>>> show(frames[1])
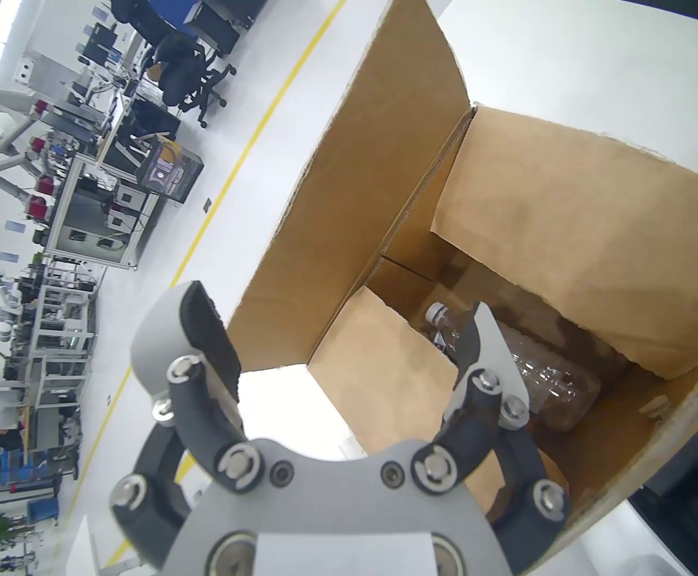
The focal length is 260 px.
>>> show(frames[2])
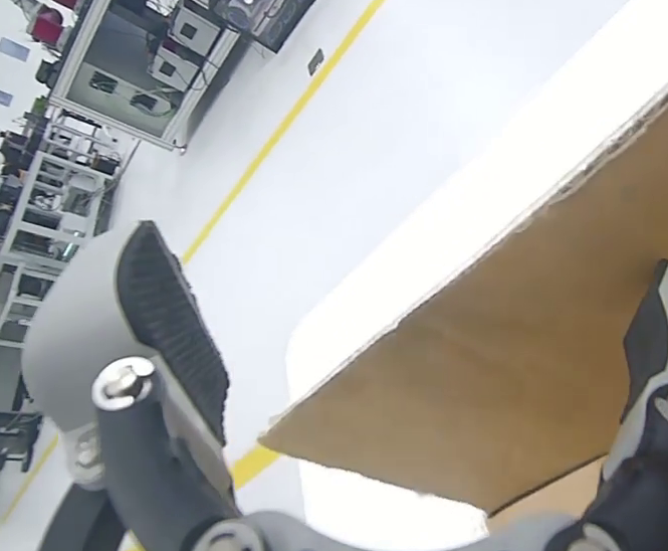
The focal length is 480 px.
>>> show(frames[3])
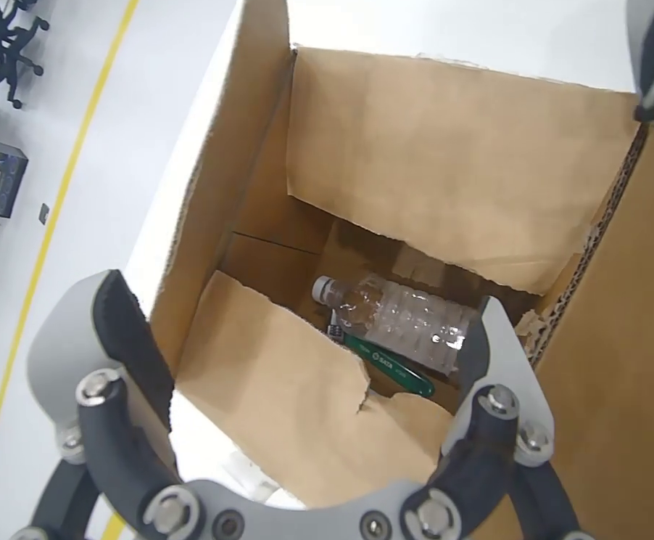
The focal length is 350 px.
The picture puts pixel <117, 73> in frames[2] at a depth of 10.4 ft.
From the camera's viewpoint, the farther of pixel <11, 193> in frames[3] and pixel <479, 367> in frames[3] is pixel <11, 193> in frames[3].
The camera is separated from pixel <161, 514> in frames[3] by 0.2 ft.
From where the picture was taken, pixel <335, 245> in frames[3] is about 1.4 ft away.
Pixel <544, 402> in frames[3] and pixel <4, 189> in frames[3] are 10.2 ft apart.
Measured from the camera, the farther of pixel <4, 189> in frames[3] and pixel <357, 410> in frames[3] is pixel <4, 189> in frames[3].
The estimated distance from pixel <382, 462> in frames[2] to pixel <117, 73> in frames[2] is 11.7 ft.
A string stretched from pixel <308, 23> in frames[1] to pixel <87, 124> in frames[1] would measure 7.5 ft.
